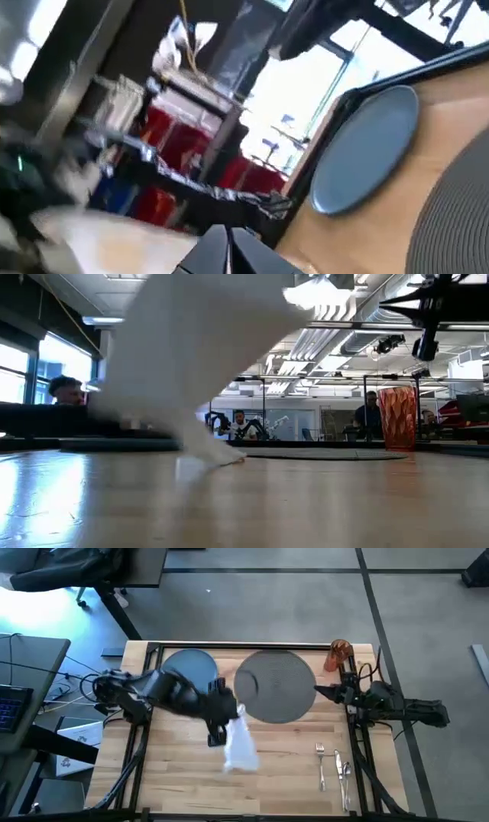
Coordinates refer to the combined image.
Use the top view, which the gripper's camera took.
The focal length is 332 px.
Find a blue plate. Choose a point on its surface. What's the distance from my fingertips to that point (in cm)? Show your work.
Where the fingertips would meet: pixel (229, 241), depth ≈ 10.9 cm
Blue plate: pixel (365, 148), depth ≈ 60.5 cm
Ahead = object depth − fingertip depth = 60.5 − 10.9 = 49.6 cm
Right of the fingertips ≈ 29.7 cm
Down from the fingertips ≈ -8.6 cm
Total distance = √(ahead² + right² + down²) = √(49.6² + 29.7² + (-8.6)²) = 58.4 cm
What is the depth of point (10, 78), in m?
2.178
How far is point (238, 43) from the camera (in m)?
2.963
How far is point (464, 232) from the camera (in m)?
0.336
